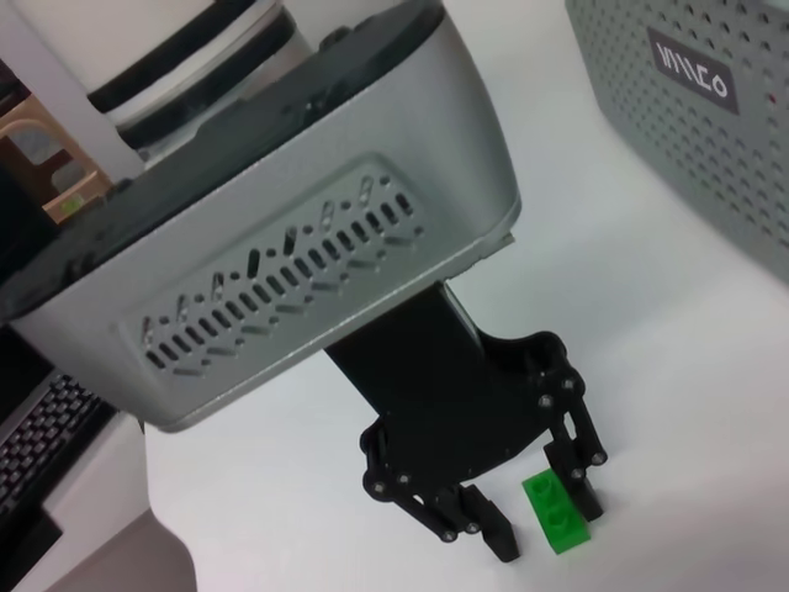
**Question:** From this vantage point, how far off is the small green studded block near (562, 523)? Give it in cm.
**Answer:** 29.7 centimeters

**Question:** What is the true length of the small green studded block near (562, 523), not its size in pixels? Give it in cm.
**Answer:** 3.1 centimeters

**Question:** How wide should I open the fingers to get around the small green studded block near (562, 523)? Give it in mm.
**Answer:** 15 millimeters

